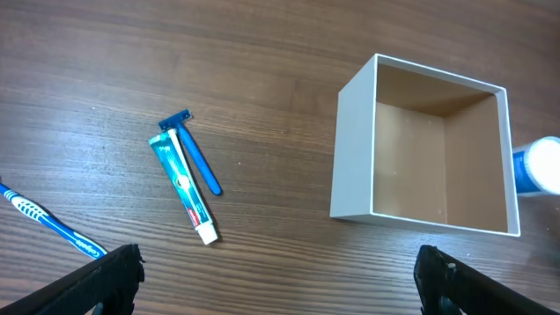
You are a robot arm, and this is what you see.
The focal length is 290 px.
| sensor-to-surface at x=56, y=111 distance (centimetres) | 33.2 |
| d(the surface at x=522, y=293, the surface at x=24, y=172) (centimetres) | 66.9 |
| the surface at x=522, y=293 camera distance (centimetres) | 41.3 |
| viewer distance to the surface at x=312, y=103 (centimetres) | 41.0 |
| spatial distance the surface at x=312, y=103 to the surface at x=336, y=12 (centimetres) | 17.0 |
